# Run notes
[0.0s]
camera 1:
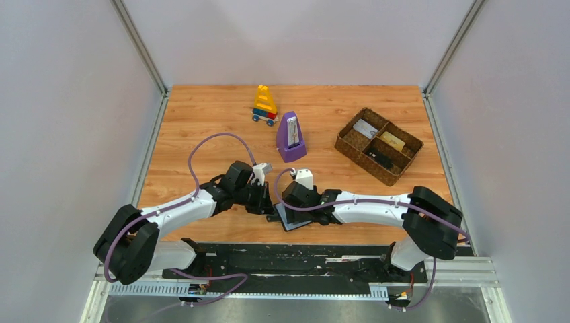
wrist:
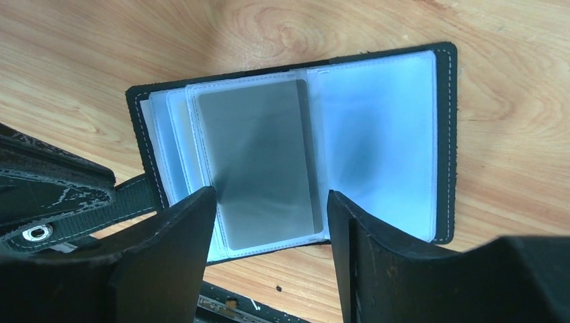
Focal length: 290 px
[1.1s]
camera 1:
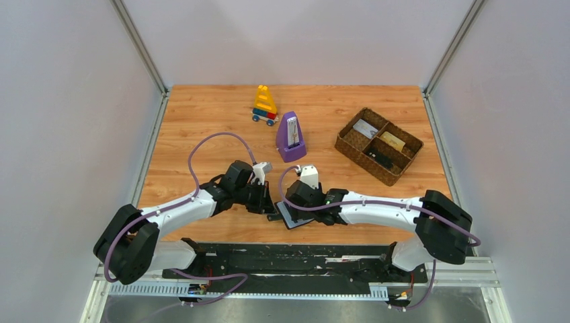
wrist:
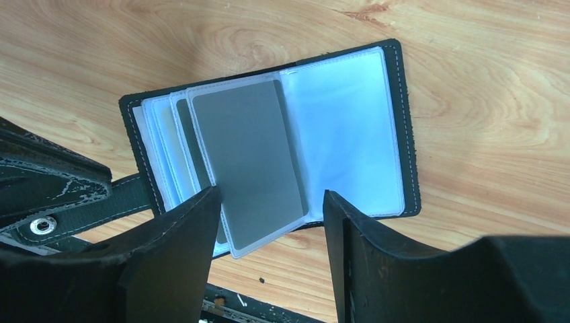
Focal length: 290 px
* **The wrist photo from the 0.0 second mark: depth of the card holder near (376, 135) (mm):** 146
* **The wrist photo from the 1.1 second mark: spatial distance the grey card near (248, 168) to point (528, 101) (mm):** 158
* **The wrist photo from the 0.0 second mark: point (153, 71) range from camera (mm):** 161
